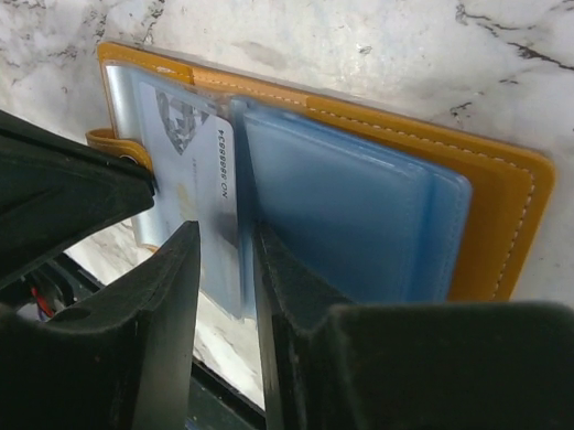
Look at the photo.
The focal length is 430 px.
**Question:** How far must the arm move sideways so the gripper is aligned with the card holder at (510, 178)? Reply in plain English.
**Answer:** Taken left-right from the claw, the card holder at (510, 178) is located 0.061m right.

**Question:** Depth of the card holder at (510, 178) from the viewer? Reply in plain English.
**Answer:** The z-distance from the camera to the card holder at (510, 178) is 0.088m.

